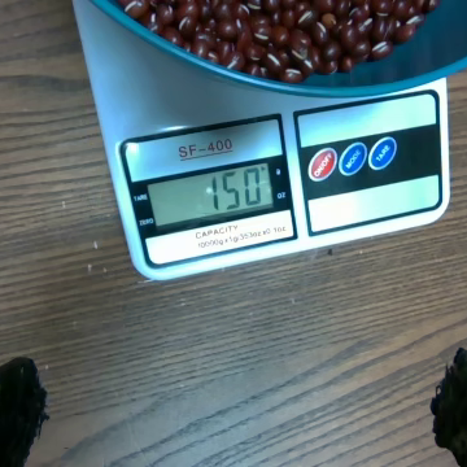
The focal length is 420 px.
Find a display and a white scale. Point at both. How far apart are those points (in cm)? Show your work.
Display: pixel (223, 192), depth ≈ 18.4 cm
White scale: pixel (261, 174), depth ≈ 18.5 cm
Offset across the image ≈ 1.8 cm
Depth offset = 18.5 - 18.4 = 0.1 cm
Distance = sqrt(offset across the image^2 + depth offset^2) = sqrt(1.8^2 + 0.1^2) = 1.8 cm
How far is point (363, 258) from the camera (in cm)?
21.7
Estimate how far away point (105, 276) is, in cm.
19.7
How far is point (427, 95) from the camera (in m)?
0.190
